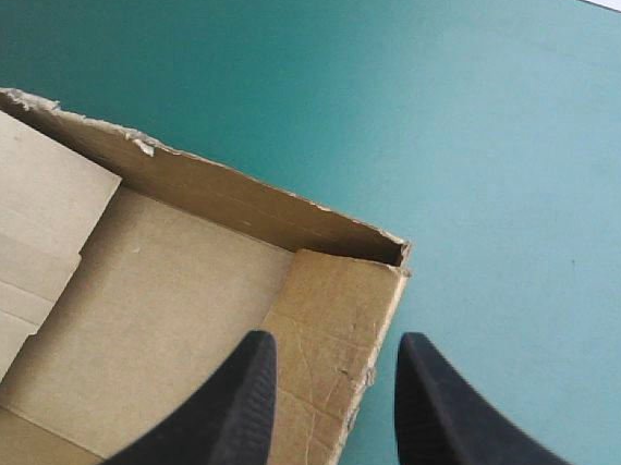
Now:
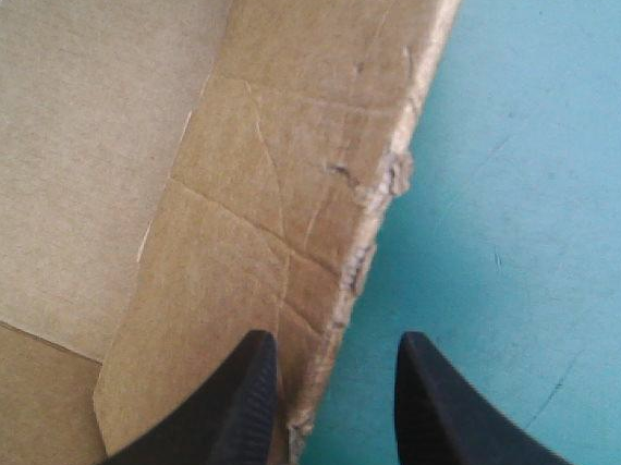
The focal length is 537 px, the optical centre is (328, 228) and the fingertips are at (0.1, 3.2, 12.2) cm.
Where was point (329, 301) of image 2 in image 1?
[336, 434]
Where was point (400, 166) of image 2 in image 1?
[371, 373]
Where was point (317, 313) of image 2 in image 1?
[330, 440]
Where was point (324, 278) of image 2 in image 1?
[333, 423]
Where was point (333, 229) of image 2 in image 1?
[339, 399]
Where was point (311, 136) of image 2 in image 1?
[329, 354]
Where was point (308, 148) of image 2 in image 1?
[327, 359]
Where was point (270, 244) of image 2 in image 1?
[304, 406]
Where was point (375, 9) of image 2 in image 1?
[362, 302]
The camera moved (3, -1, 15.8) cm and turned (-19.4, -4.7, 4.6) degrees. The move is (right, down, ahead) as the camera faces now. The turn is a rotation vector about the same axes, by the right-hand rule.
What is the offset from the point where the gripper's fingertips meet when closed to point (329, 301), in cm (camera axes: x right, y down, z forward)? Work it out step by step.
Same point in image 1: (336, 434)
Lens distortion: small
With the camera's turn undone = (336, 434) rotated by (19.4, 4.7, -4.6) degrees = (387, 241)
Parallax in y = 241 − 301 = -60 px
Pixels from centre = 241 − 228 = 13 px
Depth = (focal length × move down − pixels from centre × move ahead) / parallax = (537 × (-1) − 13 × 15.8) / (-60) = (-537 − 205.4) / (-60) = -742.4 / (-60) = 12.4 cm
Right of the camera = (x − centre x) × depth / focal length = (329 − 328) × 12.4 / 537 = 0.0 cm
Down from the camera = (y − centre y) × depth / focal length = (301 − 228) × 12.4 / 537 = 1.7 cm
From the fingertips = (right, down, depth) − fingertips = (0.0, 1.7, 12.4) − (0.1, 3.2, 12.2) = (-0.1, -1.5, 0.2) cm
Is that point where the fingertips would close? maybe
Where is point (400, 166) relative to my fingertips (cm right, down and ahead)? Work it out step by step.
Same point in image 1: (371, 373)
Lens distortion: small, but the shift is too small to rely on once the turn is undone
Estimated depth ≈ 11.3 cm
Right of the camera = (x − centre x) × depth / focal length = (400 − 328) × 11.3 / 537 = 1.5 cm
Down from the camera = (y − centre y) × depth / focal length = (166 − 228) × 11.3 / 537 = -1.3 cm
From the fingertips = (right, down, depth) − fingertips = (1.5, -1.3, 11.3) − (0.1, 3.2, 12.2) = (1.4, -4.5, -0.9) cm
Is that point where the fingertips would close? no
